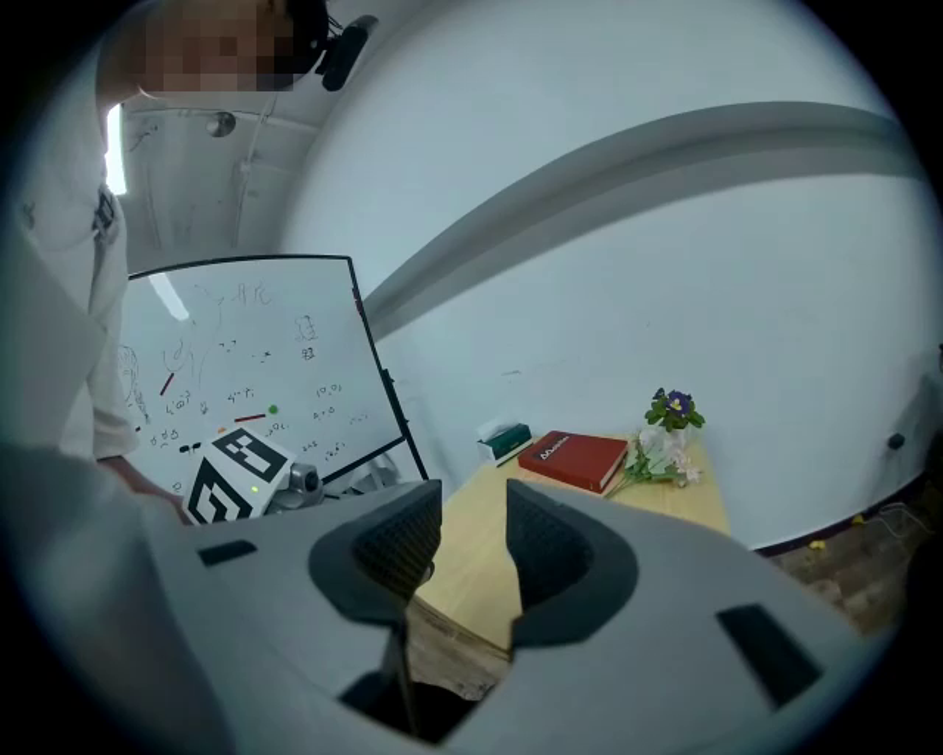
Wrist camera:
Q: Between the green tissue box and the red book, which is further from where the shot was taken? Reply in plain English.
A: The farther one is the green tissue box.
